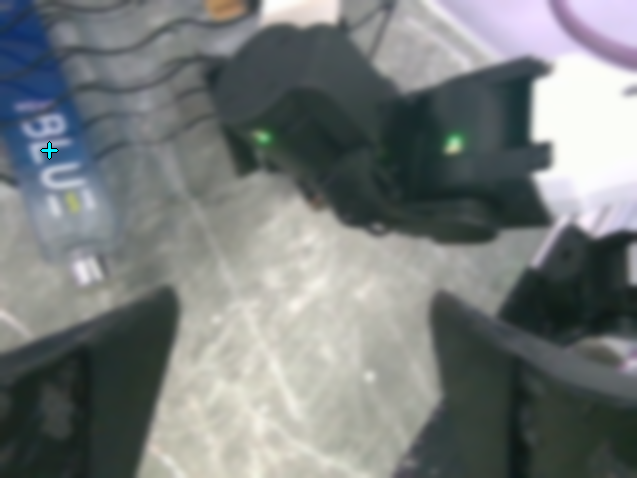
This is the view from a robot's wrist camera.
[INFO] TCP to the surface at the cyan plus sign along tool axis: 193mm
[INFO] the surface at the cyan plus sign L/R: Left
